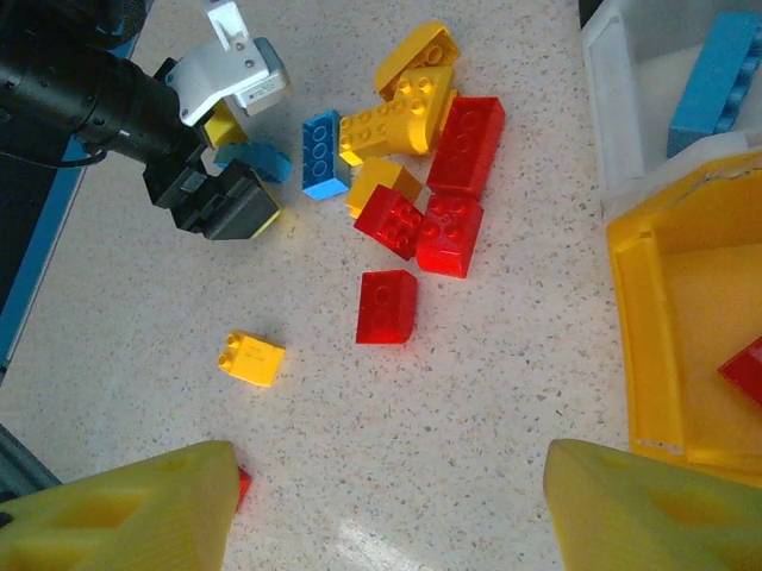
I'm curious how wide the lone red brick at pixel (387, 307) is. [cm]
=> Roughly 3.6cm.
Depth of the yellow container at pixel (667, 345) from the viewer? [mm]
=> Estimated at 197mm.
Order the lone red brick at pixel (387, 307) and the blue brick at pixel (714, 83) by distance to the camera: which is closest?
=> The blue brick sits closer.
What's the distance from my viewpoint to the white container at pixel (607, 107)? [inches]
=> That's 9.5in.
